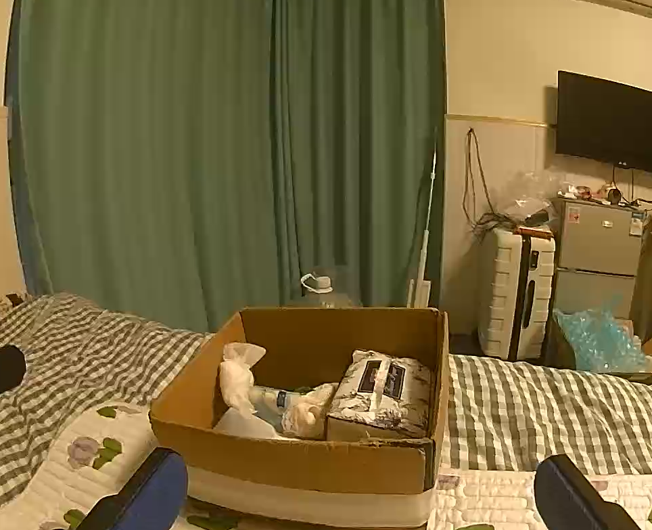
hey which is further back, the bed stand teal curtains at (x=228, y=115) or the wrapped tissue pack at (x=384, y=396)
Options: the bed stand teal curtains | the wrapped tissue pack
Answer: the bed stand teal curtains
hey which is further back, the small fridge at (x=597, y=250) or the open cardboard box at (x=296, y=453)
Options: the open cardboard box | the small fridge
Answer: the small fridge
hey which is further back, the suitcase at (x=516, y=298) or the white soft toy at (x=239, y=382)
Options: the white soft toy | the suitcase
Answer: the suitcase
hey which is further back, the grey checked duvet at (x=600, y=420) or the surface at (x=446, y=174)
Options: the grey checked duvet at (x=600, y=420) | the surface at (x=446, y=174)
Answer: the surface at (x=446, y=174)
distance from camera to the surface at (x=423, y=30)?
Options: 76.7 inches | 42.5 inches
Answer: 76.7 inches
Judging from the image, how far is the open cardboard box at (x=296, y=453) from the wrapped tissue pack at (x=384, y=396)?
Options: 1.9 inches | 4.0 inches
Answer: 4.0 inches
